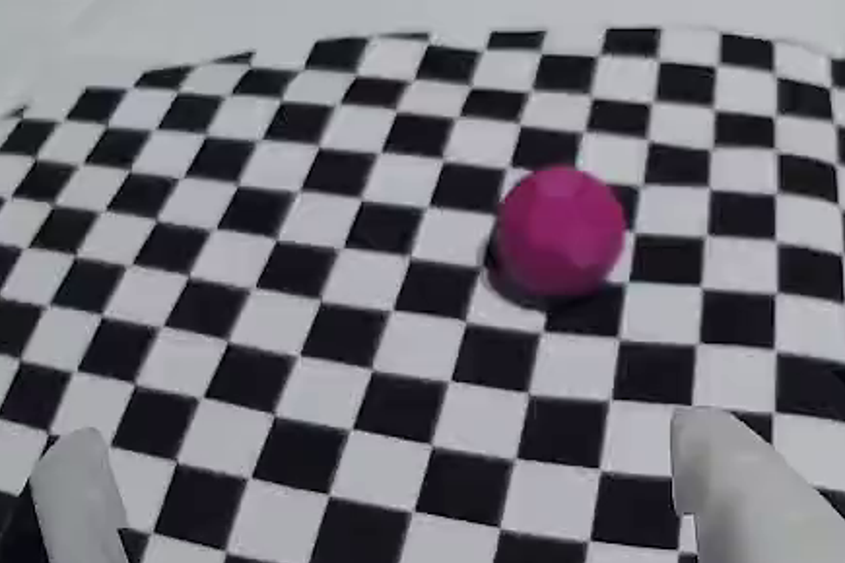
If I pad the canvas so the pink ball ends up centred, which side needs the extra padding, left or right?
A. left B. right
B
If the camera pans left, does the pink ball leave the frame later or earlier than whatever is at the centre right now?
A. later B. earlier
B
